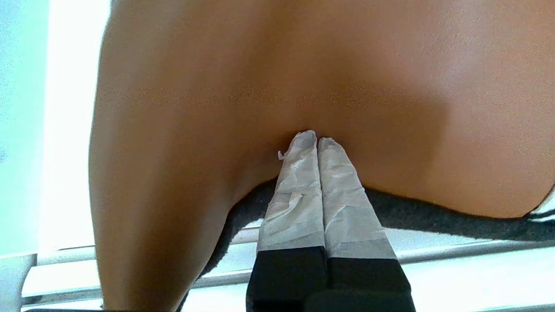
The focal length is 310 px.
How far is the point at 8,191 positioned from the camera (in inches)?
7.18

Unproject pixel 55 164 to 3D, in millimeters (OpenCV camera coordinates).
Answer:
(-150, 6, 213)

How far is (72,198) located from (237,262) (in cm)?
12.0

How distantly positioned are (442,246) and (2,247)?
26.2 cm

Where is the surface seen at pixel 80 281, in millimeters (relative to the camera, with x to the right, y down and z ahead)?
(-127, 81, 202)

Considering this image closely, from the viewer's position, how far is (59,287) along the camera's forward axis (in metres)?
0.201

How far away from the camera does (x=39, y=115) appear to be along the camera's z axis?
0.209 metres

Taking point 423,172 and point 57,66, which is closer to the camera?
point 423,172

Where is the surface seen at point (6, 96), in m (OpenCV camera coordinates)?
(-0.162, -0.036, 0.188)

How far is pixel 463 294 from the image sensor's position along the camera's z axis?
19.2cm

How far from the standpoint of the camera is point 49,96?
21.8 centimetres

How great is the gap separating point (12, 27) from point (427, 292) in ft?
1.007

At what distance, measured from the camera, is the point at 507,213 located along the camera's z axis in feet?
0.596

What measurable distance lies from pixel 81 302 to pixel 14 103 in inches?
5.10

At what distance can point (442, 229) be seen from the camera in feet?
0.602

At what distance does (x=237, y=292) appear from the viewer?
198 millimetres

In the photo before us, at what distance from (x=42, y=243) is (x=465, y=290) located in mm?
272

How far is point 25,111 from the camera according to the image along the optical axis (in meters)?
0.199

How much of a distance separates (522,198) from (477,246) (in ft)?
0.130

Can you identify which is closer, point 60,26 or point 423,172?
point 423,172
